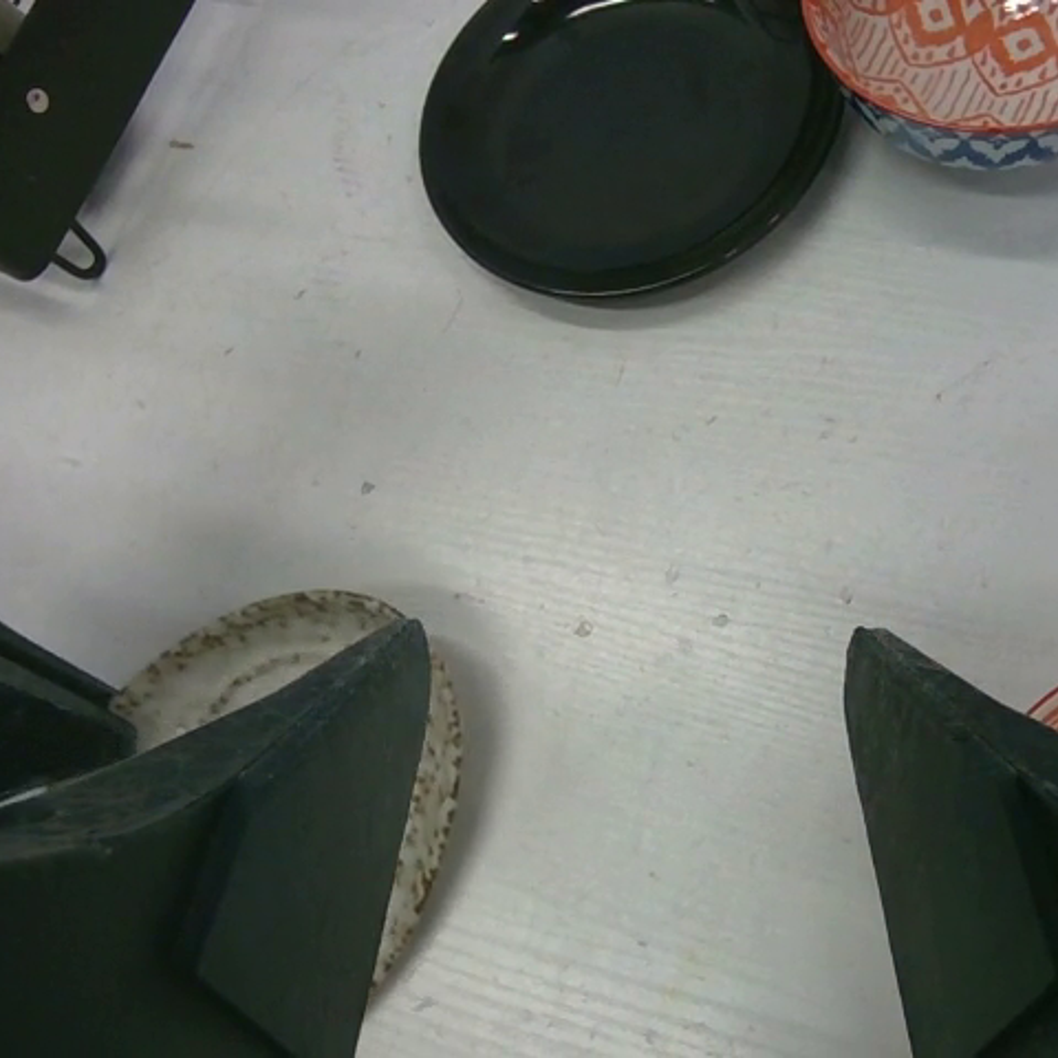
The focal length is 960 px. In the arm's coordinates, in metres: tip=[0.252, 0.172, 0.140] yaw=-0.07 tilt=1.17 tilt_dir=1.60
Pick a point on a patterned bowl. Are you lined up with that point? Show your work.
Patterned bowl: at (995, 82)
Spot straight below the gripper: (752, 722)
Offset right in the picture ≈ 0.086 m
Offset up in the picture ≈ 0.203 m
Picture right, in the arm's axes = (cos(yaw), sin(yaw)) = (cos(-0.07), sin(-0.07)) = (0.998, -0.070)
Picture up, in the arm's axes = (-sin(yaw), cos(yaw)) = (0.070, 0.998)
Move = offset right × picture right + offset up × picture up = 0.086 × (0.998, -0.070) + 0.203 × (0.070, 0.998) = (0.100, 0.197) m
Target = tip + move = (0.252, 0.172) + (0.100, 0.197) = (0.352, 0.369) m
Length of the move = √(0.100² + 0.197²) = 0.221 m
Lined up (within 0.02 m)? 0.221 ≥ 0.02, so no
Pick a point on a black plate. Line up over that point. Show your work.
Black plate: at (631, 120)
Spot straight below the gripper: (752, 722)
Offset right in the picture ≈ -0.037 m
Offset up in the picture ≈ 0.211 m
Picture right, in the arm's axes = (cos(yaw), sin(yaw)) = (cos(-0.07), sin(-0.07)) = (0.998, -0.070)
Picture up, in the arm's axes = (-sin(yaw), cos(yaw)) = (0.070, 0.998)
Move = offset right × picture right + offset up × picture up = -0.037 × (0.998, -0.070) + 0.211 × (0.070, 0.998) = (-0.022, 0.213) m
Target = tip + move = (0.252, 0.172) + (-0.022, 0.213) = (0.230, 0.385) m
Length of the move = √((-0.022)² + 0.213²) = 0.214 m
Lined up before moving (within 0.02 m)? 0.214 ≥ 0.02, so no
